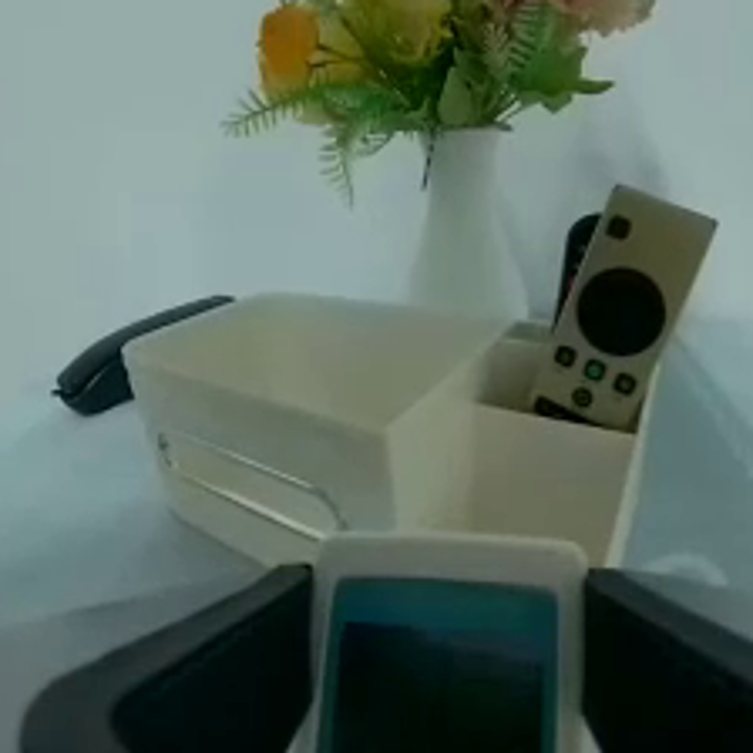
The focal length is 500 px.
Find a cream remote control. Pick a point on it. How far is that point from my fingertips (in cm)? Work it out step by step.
Where the fingertips would meet: at (421, 548), depth ≈ 10.7 cm
Cream remote control: at (630, 297), depth ≈ 18.6 cm
Forward = object depth − fingertip depth = 18.6 − 10.7 = 7.9 cm
Right of the fingertips ≈ 7.4 cm
Down from the fingertips ≈ -5.8 cm
Straight-line distance = √(forward² + right² + down²) = √(7.9² + 7.4² + (-5.8)²) = 12.3 cm
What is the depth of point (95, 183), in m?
0.59
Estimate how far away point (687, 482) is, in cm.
27.6
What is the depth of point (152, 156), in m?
0.57
